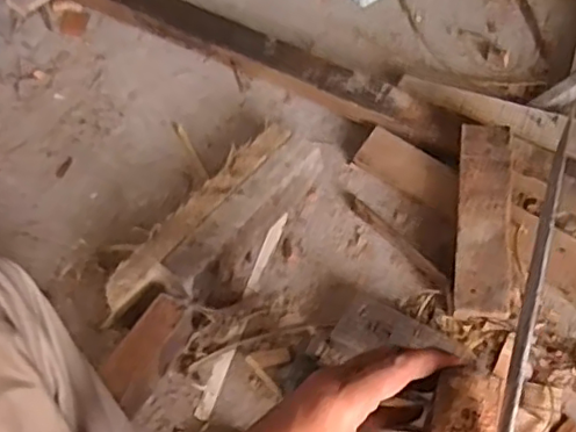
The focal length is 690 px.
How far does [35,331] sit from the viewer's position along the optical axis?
16.16 inches

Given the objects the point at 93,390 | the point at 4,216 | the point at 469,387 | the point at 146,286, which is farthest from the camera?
the point at 4,216

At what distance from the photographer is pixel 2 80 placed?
106.9 cm

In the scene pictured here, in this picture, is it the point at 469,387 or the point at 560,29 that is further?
the point at 560,29

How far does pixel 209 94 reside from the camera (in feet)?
3.34

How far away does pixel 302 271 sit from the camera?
86.2cm

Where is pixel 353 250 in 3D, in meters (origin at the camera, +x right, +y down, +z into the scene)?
(0.084, 0.043, 0.867)

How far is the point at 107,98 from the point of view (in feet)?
3.37

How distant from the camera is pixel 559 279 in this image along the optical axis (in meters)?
0.81

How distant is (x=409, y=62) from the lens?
1.03 m

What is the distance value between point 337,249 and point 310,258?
36mm

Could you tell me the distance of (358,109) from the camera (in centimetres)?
92.5

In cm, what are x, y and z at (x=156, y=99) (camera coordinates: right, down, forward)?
(-19.2, -17.2, 102.6)

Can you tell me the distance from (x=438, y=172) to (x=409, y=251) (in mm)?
105

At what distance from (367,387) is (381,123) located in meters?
0.59

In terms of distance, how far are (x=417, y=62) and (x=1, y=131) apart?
615 mm

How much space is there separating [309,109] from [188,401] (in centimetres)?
43.3

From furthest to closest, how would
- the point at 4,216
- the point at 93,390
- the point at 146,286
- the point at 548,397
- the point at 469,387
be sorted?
the point at 4,216, the point at 146,286, the point at 548,397, the point at 93,390, the point at 469,387

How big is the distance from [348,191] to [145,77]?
0.37 meters

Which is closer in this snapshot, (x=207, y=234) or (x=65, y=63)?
(x=207, y=234)

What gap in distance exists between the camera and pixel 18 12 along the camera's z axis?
1.13 metres

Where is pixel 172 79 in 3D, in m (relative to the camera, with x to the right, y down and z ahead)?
(-0.172, -0.205, 1.045)

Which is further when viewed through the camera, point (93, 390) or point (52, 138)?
point (52, 138)
